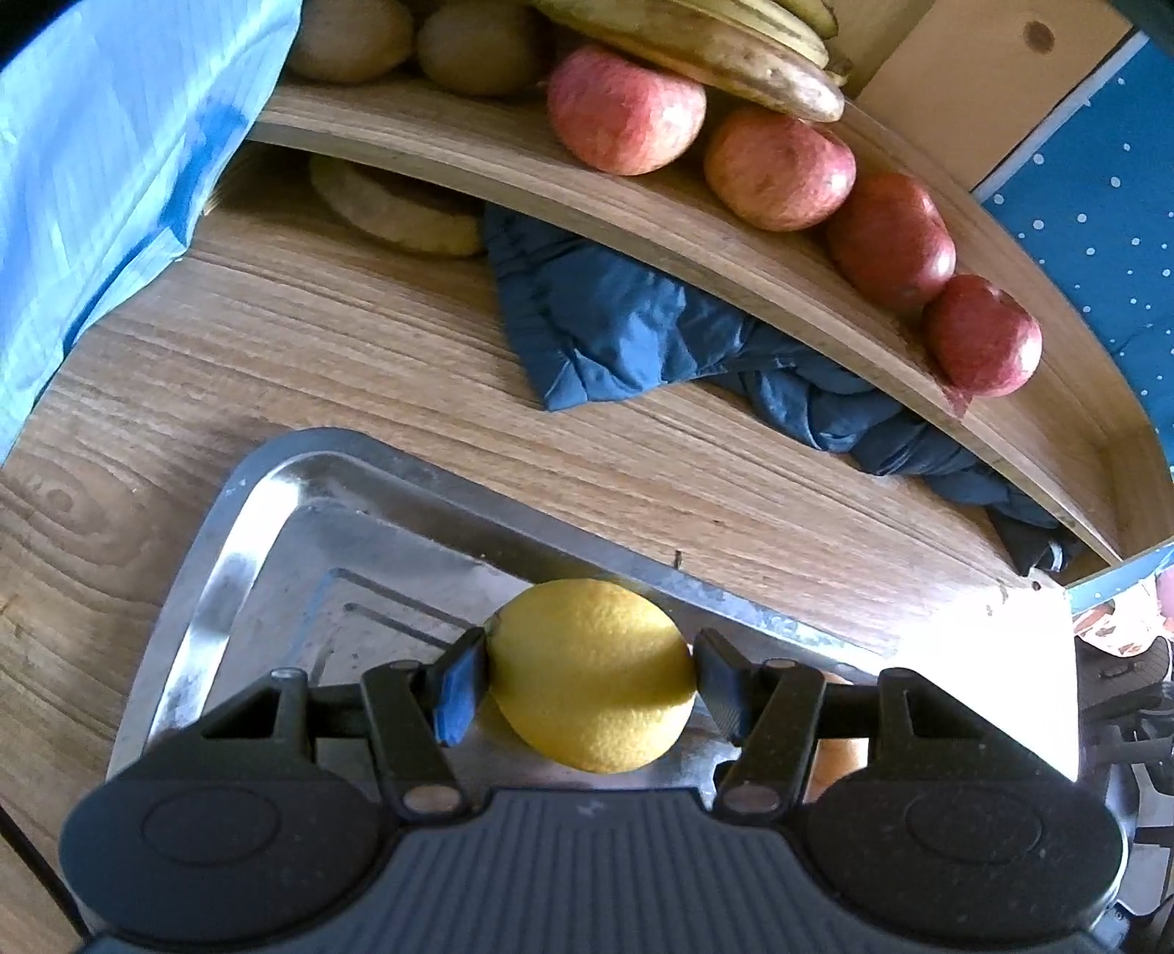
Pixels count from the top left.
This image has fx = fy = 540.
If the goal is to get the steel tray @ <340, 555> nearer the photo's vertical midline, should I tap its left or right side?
left
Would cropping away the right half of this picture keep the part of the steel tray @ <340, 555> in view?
yes
